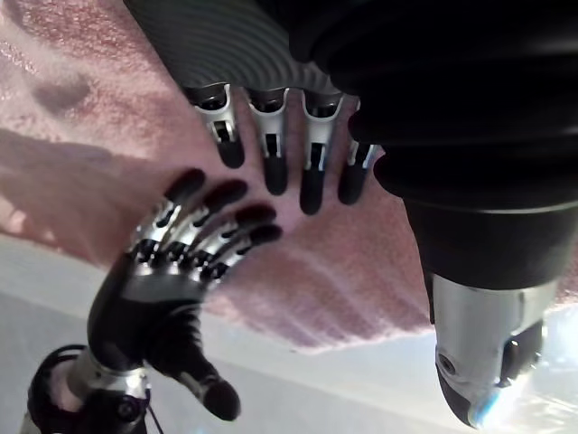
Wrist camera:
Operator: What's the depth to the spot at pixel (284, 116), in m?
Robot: 0.153 meters
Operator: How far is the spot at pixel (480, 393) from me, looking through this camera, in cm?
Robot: 9.7 centimeters
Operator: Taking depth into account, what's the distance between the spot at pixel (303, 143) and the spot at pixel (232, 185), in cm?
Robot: 5.3 centimeters
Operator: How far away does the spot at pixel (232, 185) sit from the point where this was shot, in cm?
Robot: 17.7 centimeters
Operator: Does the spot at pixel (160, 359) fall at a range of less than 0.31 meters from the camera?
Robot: Yes
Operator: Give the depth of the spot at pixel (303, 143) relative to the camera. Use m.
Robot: 0.166 meters
